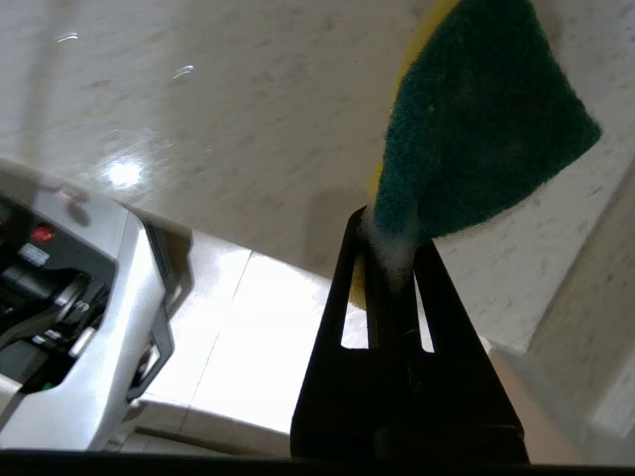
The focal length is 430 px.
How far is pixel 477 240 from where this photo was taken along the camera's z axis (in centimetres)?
17.2

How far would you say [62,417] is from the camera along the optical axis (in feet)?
2.813

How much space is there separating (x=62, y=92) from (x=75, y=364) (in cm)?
84.1

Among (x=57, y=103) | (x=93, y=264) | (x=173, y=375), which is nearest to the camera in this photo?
(x=57, y=103)

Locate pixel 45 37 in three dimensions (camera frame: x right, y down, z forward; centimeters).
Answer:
(-8.2, -6.1, 13.3)

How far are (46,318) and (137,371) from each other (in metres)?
0.196

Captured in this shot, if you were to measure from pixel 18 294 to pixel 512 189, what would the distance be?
2.998ft

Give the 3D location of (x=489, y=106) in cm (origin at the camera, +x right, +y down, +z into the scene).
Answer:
(4.5, -3.5, 10.9)

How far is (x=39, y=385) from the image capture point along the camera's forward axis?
0.870 m

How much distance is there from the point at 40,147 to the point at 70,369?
84.1 cm

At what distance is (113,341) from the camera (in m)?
0.815

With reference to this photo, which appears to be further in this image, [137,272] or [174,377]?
[174,377]

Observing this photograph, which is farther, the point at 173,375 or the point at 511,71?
the point at 173,375

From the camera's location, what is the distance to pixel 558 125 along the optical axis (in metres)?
0.114

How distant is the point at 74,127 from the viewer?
144 millimetres

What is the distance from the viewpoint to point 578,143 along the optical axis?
116 mm

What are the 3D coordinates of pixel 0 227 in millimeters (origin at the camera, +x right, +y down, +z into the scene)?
(-533, -18, 747)

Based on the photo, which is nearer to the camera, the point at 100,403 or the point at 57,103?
the point at 57,103

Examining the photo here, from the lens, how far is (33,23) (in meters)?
0.131

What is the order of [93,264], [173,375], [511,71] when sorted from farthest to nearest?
[173,375]
[93,264]
[511,71]

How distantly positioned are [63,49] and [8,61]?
0.016 meters

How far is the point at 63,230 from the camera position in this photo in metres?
0.750

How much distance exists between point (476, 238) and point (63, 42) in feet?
0.527
